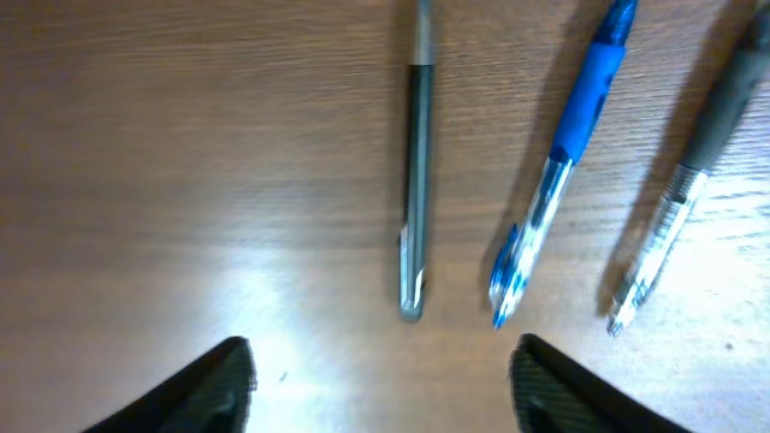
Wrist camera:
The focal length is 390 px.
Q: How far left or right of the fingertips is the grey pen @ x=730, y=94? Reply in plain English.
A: It's 4.6 inches right.
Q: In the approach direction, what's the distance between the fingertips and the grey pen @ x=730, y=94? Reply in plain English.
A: Still 2.5 inches.
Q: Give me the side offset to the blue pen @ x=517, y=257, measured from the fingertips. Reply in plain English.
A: 2.3 inches right, roughly.
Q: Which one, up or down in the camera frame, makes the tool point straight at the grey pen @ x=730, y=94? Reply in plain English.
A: Up, in the image.
